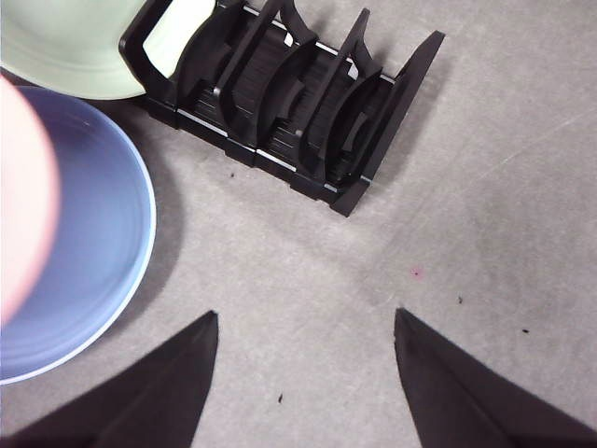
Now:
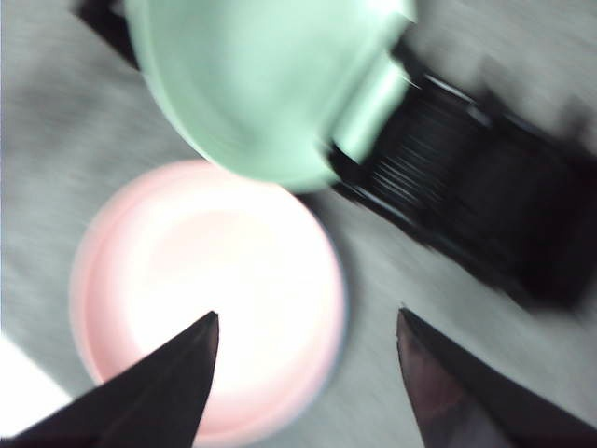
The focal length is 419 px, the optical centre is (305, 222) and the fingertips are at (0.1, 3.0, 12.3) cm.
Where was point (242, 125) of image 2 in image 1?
[37, 32]
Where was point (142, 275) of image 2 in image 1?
out of view
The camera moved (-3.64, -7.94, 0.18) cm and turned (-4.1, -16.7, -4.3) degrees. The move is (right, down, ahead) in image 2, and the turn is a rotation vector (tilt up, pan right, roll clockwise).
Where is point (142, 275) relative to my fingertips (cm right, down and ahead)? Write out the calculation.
In image 1: out of view, so can't triangulate
Depth: about 34.7 cm
Right of the camera = (x - centre x) * depth / focal length = (142 - 305) * 34.7 / 419 = -13.5 cm
Down from the camera = (y - centre y) * depth / focal length = (275 - 222) * 34.7 / 419 = 4.4 cm
Offset = (right, down, depth) - fingertips = (-13.5, 4.4, 34.7) - (0.1, 3.0, 12.3) = (-13.6, 1.4, 22.4) cm
Between the fingers? no
